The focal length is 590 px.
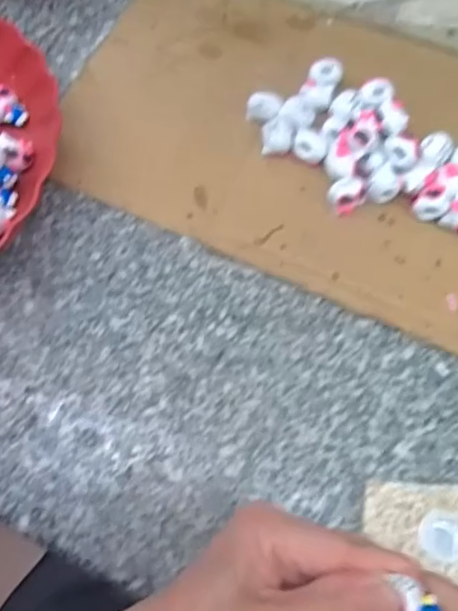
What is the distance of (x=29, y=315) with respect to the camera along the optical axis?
0.384 m

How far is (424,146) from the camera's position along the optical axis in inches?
16.39

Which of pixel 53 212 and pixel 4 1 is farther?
pixel 4 1

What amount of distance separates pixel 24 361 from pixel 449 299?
281 millimetres

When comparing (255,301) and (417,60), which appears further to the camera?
(417,60)

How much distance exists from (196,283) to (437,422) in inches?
6.92

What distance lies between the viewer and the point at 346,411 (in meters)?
0.379

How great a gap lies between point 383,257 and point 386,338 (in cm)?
5.6

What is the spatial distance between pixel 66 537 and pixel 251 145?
286mm

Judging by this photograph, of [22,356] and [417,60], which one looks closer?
[22,356]

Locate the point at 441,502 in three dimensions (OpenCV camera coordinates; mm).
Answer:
(121, 112, 360)

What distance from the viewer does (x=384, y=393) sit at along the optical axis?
1.264 feet

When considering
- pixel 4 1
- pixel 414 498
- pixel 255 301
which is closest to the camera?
pixel 414 498

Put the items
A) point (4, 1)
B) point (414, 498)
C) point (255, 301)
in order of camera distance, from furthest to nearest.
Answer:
1. point (4, 1)
2. point (255, 301)
3. point (414, 498)

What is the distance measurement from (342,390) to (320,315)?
0.051 metres

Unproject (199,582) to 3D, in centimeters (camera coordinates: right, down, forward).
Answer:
(-1.3, 11.6, 26.4)

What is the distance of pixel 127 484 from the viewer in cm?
35.7

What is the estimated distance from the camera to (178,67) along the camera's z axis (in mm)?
454

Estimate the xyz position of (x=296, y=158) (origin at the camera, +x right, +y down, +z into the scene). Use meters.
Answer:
(0.050, -0.108, 0.424)

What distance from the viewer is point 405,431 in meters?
0.379

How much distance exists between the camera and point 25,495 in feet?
1.152

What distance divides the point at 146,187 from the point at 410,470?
253mm

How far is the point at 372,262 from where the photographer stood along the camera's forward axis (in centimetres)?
40.8
